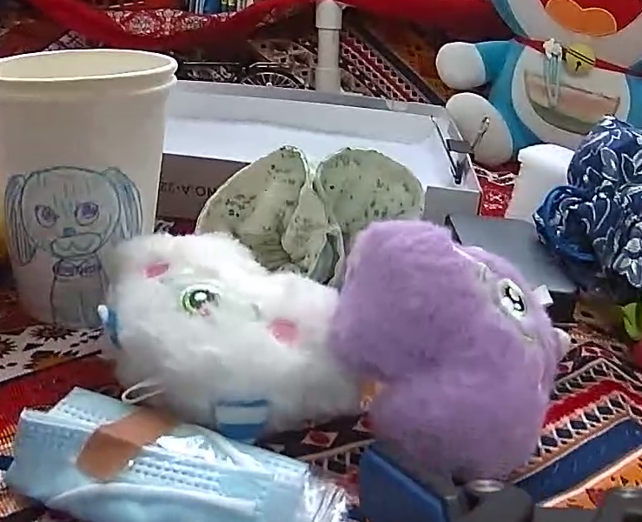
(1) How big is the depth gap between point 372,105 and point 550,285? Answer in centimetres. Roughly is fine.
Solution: About 30 cm
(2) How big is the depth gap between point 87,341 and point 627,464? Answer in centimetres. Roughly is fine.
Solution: About 3 cm
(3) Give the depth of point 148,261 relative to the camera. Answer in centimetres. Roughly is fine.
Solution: About 20 cm
